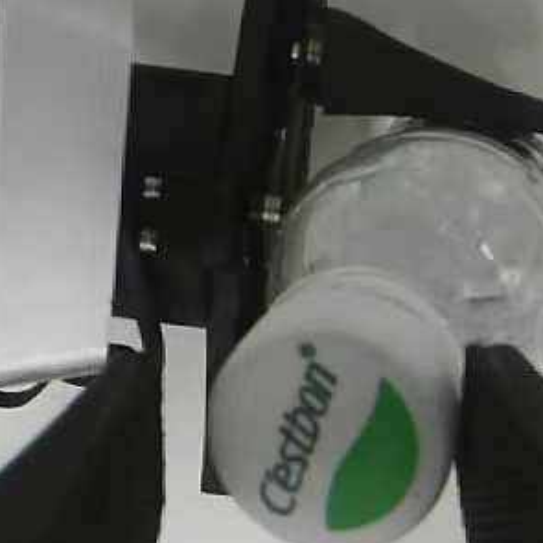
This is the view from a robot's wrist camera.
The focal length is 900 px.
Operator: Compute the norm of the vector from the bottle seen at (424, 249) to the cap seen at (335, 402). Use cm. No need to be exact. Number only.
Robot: 6
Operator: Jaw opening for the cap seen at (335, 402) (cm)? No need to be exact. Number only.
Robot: 3
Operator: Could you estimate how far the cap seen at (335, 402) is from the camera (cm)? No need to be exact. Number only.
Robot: 11
